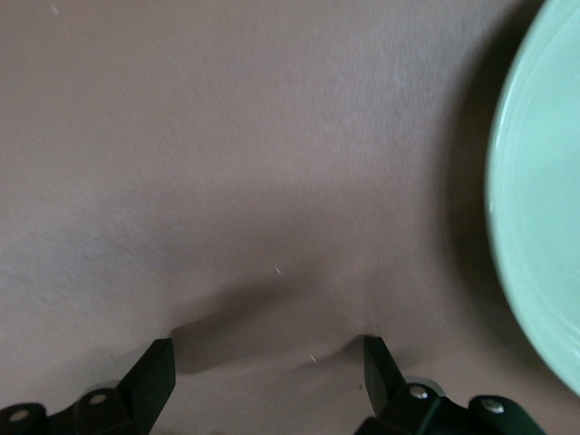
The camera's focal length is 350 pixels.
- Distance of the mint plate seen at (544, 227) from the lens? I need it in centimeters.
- 13 cm
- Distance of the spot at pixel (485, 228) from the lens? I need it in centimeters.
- 14 cm
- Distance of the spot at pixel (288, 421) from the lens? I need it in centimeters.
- 16 cm
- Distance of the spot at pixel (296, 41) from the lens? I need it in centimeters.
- 14 cm
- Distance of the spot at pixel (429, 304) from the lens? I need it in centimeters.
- 15 cm
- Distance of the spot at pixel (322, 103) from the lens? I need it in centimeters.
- 14 cm
